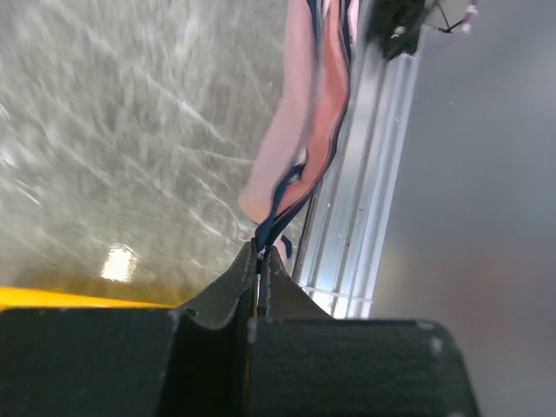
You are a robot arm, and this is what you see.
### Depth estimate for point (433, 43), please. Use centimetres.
43.3 centimetres from the camera.

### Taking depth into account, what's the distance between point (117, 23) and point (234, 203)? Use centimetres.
Close to 21.6 centimetres.

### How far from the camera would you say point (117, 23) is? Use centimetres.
Roughly 33.9 centimetres.

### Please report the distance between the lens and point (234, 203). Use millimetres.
352 millimetres, roughly.

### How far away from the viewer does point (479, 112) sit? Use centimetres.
The depth is 44.0 centimetres.

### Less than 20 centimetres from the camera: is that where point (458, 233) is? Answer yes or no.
No

